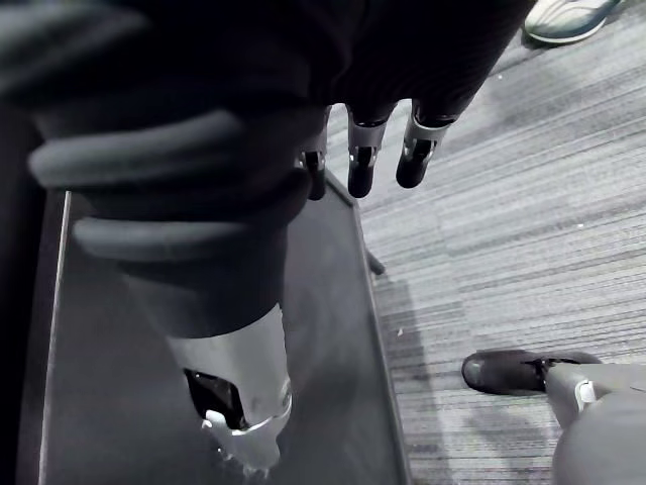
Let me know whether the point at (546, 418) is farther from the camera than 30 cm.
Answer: yes
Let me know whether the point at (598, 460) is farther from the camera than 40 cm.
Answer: no
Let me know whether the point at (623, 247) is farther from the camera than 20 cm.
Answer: yes
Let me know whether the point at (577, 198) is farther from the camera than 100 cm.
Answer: no
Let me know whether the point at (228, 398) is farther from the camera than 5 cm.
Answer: yes
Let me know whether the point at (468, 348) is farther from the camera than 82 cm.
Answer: no
